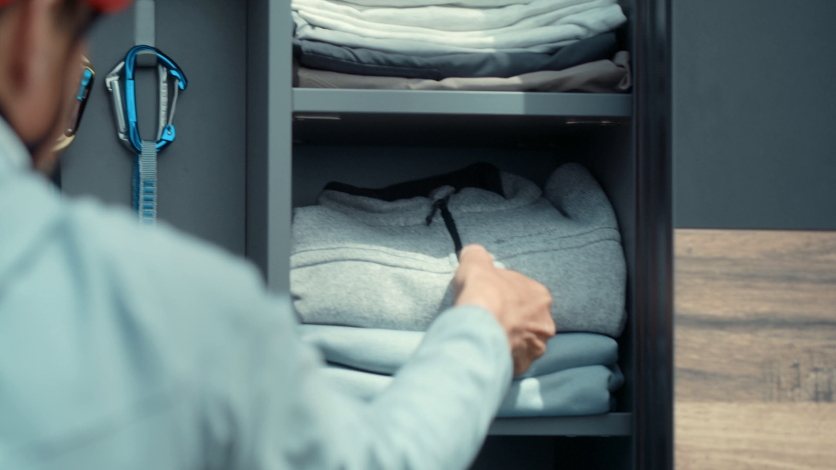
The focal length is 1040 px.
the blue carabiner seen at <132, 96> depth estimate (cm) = 114.3
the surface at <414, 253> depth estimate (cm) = 102.7
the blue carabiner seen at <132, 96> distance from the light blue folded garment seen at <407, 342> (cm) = 42.8
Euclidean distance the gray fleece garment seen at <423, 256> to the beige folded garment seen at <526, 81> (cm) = 19.6
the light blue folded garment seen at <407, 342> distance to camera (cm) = 97.9
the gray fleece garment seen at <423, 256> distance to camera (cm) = 102.4
